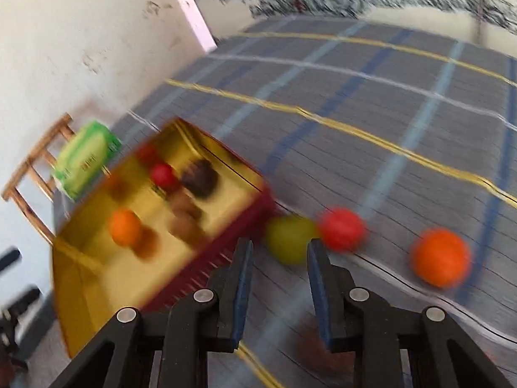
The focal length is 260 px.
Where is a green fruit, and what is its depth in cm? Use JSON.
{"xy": [290, 237], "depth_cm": 16.9}
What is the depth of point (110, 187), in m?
0.262
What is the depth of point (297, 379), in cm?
13.1
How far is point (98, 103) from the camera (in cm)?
82.1
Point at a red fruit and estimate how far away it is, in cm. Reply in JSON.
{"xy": [341, 229], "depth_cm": 17.0}
